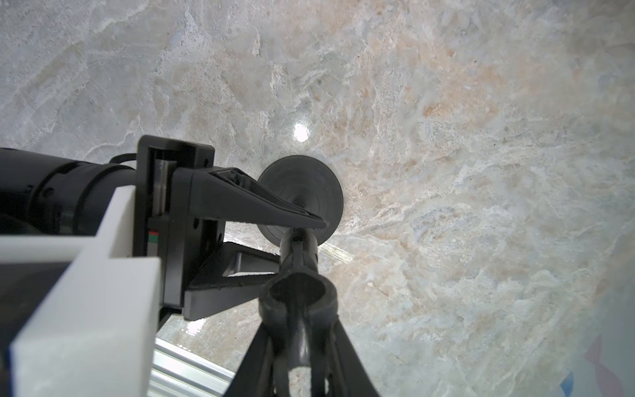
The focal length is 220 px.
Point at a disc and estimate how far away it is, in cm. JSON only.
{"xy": [298, 178], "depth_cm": 27.8}
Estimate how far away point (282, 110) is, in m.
0.268
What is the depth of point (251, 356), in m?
0.067
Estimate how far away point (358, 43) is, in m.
0.257
